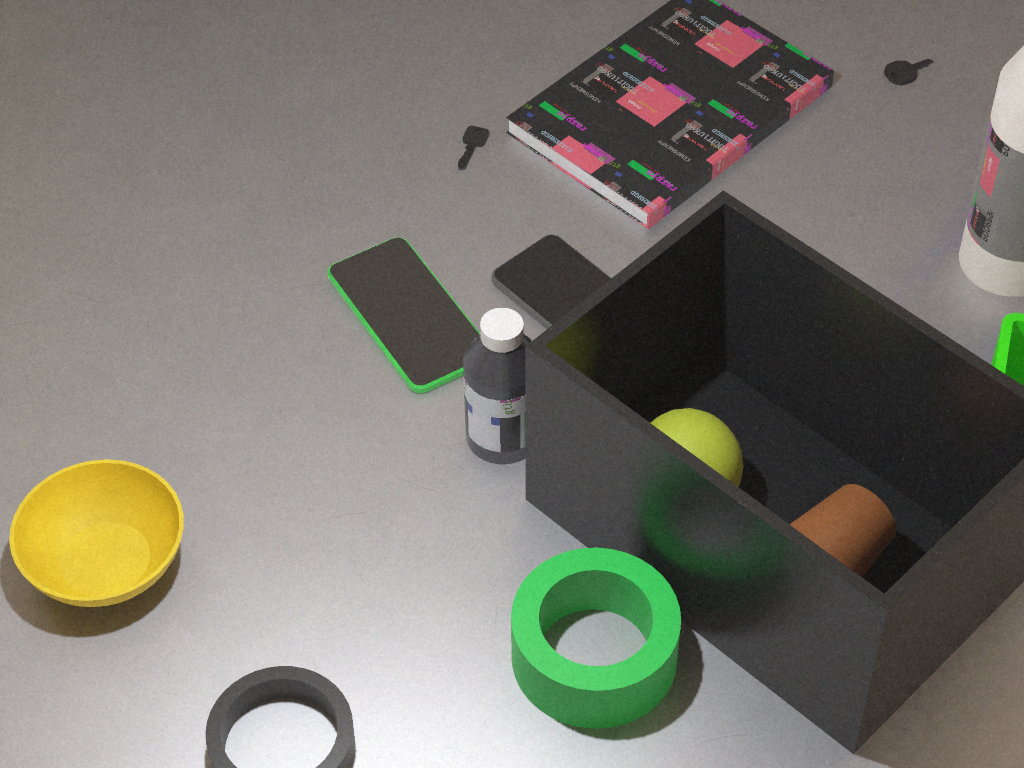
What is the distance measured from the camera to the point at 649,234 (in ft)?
5.632

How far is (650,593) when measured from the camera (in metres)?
1.441

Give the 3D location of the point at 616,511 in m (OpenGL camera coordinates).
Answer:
(0.071, -0.087, -1.460)

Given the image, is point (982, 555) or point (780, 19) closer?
point (982, 555)

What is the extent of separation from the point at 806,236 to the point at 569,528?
34.9 centimetres

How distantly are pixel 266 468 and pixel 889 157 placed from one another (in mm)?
585

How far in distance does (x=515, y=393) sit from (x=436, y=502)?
0.105 metres

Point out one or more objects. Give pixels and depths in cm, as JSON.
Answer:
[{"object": "key", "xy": [472, 143], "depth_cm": 177.9}, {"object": "book", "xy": [669, 106], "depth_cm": 178.4}]

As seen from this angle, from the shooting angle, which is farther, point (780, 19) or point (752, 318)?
point (780, 19)

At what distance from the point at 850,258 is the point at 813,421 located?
0.594 ft

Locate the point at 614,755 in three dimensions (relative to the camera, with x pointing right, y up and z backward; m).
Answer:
(0.068, -0.245, -1.417)

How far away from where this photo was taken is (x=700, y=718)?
1434 millimetres

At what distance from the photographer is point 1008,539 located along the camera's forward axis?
1.406 metres

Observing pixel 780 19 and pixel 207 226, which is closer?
pixel 207 226

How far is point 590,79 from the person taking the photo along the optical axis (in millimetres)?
1806

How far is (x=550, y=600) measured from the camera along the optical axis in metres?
1.455

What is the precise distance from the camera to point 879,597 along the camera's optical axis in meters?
1.292

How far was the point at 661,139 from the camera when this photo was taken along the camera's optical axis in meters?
1.760
